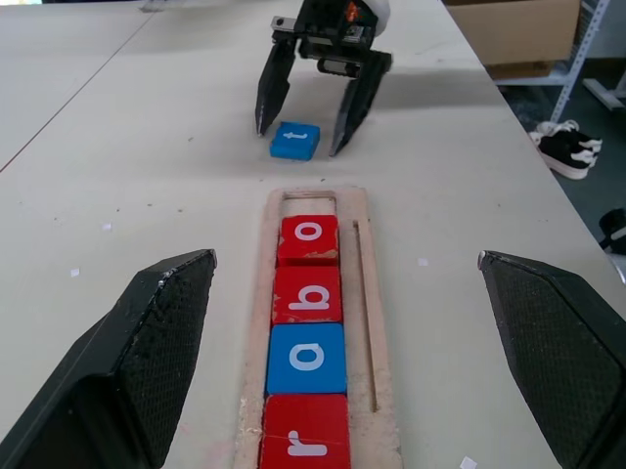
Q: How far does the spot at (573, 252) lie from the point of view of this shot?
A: 20.3 cm
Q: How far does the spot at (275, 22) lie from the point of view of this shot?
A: 27.0 cm
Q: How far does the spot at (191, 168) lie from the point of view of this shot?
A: 26.0 cm
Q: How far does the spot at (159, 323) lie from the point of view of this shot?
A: 7.0 cm
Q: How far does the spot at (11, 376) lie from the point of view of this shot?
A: 15.8 cm
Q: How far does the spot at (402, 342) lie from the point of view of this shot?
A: 16.8 cm
